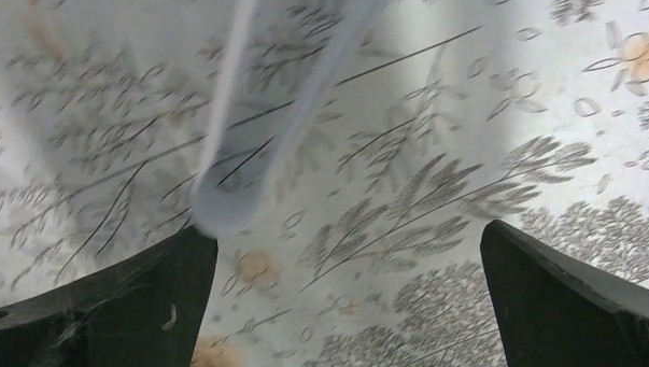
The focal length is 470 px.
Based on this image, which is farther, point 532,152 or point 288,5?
point 532,152

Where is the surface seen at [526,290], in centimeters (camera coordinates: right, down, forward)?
(4.8, 2.5, 10.9)

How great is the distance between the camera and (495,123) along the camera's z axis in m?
0.147

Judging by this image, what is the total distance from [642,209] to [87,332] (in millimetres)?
182

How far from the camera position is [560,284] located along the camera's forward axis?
0.298 ft

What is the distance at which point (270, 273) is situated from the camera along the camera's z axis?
163 mm

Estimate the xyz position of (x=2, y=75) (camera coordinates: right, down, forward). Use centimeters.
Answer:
(-8.6, -2.9, 12.7)

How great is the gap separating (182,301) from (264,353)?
68 millimetres

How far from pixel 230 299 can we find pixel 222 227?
30mm

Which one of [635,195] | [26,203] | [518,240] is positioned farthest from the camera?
[635,195]

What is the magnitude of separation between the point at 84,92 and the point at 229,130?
0.040 meters

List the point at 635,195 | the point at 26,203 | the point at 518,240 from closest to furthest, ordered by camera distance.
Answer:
the point at 518,240 → the point at 26,203 → the point at 635,195

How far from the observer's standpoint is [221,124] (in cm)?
13.8

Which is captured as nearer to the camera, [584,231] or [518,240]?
[518,240]

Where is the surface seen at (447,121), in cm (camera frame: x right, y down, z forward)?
(3.9, -2.0, 14.4)

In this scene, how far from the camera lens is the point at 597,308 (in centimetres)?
7.7

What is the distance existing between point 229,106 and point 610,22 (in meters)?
0.118

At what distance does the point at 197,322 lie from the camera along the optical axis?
0.441 feet

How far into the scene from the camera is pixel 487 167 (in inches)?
6.03

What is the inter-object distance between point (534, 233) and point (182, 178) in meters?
0.124

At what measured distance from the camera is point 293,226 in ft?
0.512

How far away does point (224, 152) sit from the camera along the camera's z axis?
14.2cm

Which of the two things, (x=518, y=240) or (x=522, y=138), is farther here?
(x=522, y=138)
